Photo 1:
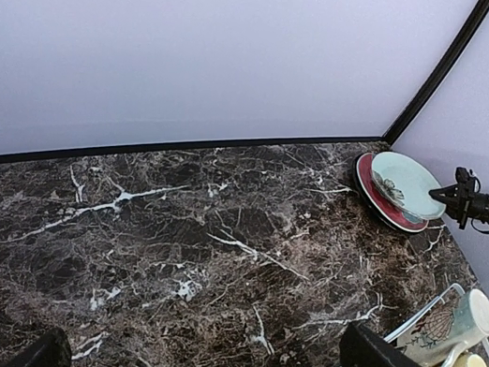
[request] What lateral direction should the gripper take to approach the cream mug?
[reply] Right
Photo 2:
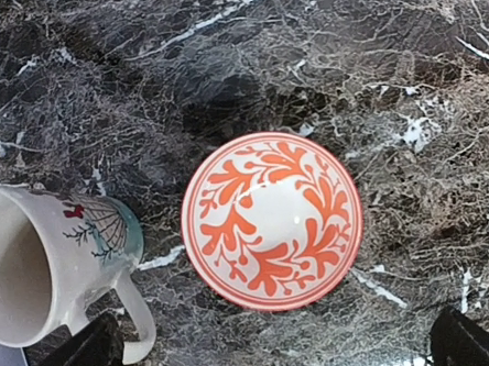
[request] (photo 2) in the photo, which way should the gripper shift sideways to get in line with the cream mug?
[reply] Left
